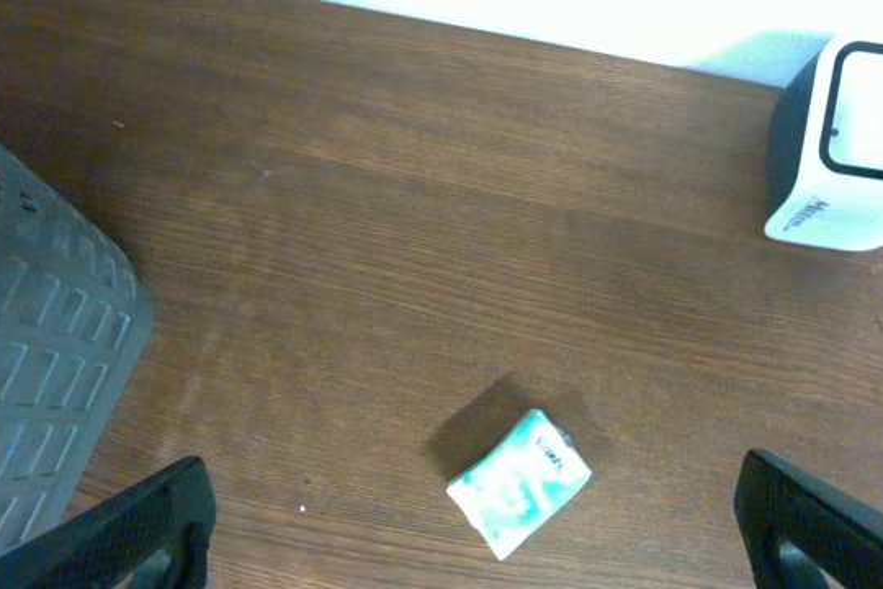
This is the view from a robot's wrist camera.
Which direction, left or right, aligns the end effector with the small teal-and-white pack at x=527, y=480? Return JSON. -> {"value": "right"}
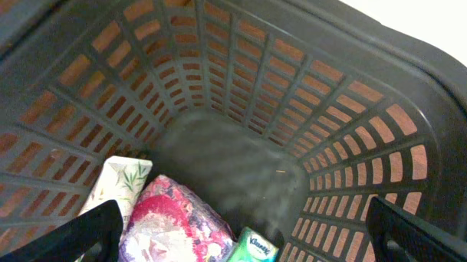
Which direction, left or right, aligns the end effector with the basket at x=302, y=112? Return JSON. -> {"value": "right"}
